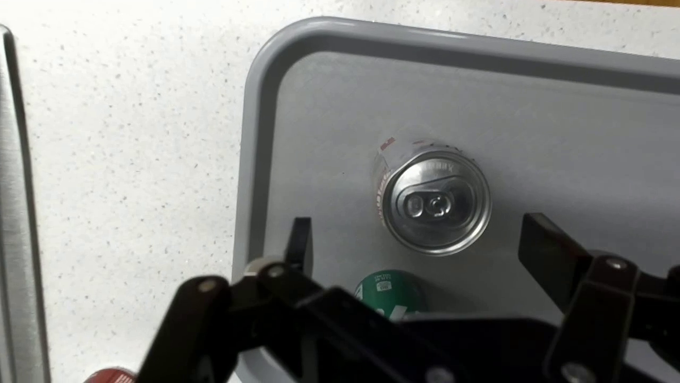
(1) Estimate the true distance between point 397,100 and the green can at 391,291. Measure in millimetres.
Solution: 136mm
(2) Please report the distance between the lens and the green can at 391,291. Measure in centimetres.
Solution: Looks like 26.6cm.
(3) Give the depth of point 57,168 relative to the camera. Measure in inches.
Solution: That's 12.0in.
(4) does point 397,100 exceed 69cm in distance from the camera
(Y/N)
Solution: N
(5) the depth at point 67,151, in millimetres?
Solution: Maybe 302mm.
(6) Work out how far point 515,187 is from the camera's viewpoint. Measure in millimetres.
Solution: Point 515,187 sits about 291mm away.
